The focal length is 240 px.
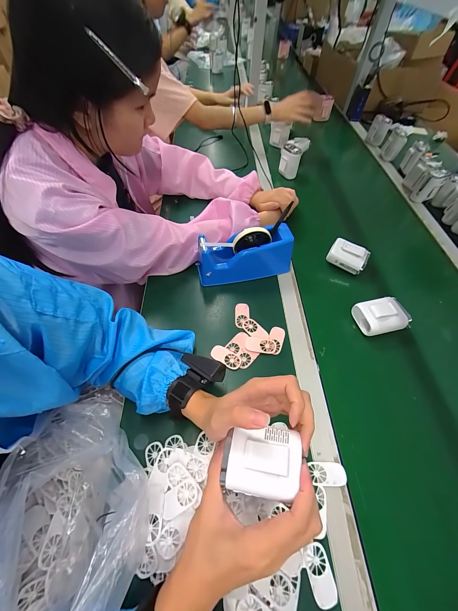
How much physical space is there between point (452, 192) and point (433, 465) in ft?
2.346

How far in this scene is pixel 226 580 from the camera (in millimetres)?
223

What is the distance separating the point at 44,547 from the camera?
0.968ft

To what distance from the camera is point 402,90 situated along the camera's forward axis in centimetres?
106.3

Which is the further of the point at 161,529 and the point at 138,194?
the point at 138,194

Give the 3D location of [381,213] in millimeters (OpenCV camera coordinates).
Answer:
(564, -340, 903)

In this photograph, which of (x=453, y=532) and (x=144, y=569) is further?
(x=453, y=532)

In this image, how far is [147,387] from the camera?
1.118ft

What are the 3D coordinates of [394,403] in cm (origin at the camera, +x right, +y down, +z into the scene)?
(29.5, 17.5, 43.5)

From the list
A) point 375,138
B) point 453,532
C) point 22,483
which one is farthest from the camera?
point 375,138

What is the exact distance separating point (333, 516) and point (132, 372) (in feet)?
1.125

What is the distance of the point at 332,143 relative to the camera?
1108mm

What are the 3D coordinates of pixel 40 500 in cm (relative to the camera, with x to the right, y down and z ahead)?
(-25.7, 26.6, 33.2)

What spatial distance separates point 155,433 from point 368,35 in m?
1.390

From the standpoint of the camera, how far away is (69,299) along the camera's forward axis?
322 mm

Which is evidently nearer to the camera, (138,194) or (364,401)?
(364,401)

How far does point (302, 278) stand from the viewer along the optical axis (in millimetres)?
579

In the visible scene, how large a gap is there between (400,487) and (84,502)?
46.5 centimetres

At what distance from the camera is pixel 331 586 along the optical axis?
29.0 centimetres

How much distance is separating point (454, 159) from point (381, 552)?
1274 millimetres

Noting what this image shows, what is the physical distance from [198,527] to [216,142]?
1.061 meters

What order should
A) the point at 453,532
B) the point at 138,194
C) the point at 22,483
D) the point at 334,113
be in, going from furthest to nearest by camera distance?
the point at 334,113 → the point at 138,194 → the point at 453,532 → the point at 22,483

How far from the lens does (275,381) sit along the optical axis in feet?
0.891
